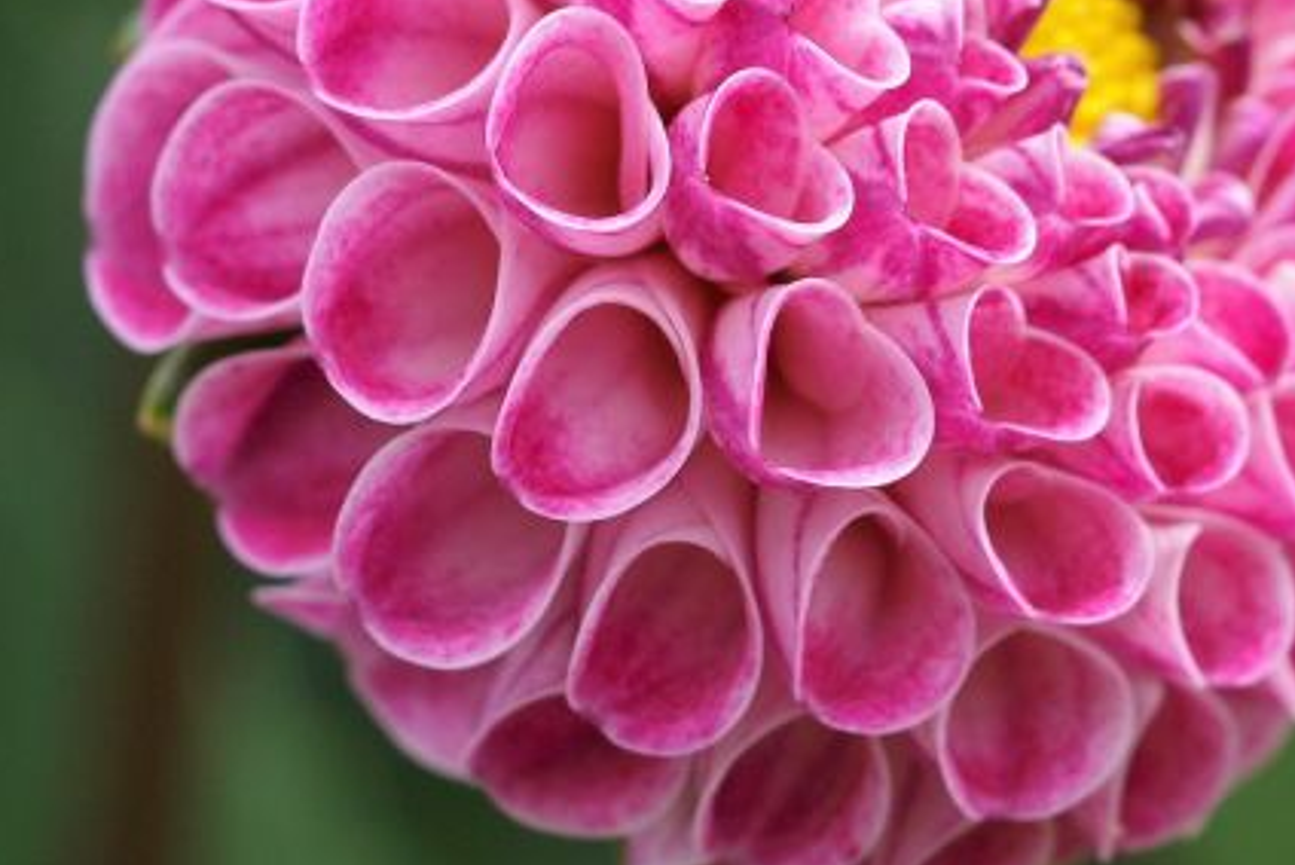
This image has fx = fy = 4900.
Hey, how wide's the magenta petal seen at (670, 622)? I'd put it at 8mm.
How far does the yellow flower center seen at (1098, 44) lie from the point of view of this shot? 224mm.
